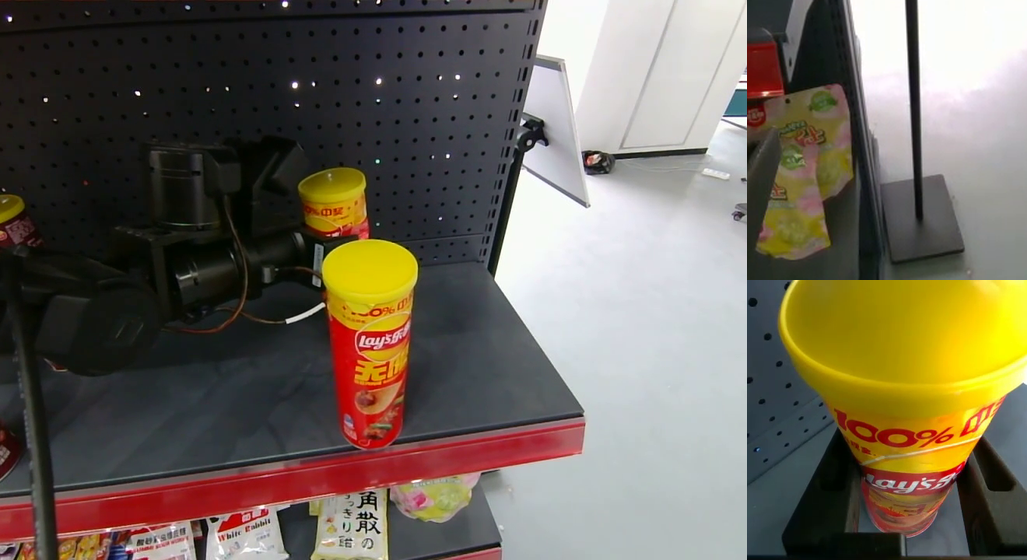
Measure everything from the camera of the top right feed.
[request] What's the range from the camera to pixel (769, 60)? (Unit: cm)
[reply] Estimated at 31.2 cm.
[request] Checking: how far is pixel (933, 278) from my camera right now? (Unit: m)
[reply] Depth: 1.154 m.
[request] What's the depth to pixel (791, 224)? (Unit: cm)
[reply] Pixel (791, 224) sits about 60.5 cm away.
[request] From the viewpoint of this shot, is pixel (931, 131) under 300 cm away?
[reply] Yes.
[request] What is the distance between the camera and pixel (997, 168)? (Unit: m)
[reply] Around 1.406 m.
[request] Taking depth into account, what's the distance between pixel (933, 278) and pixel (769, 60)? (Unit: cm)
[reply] Somewhere around 98.1 cm.
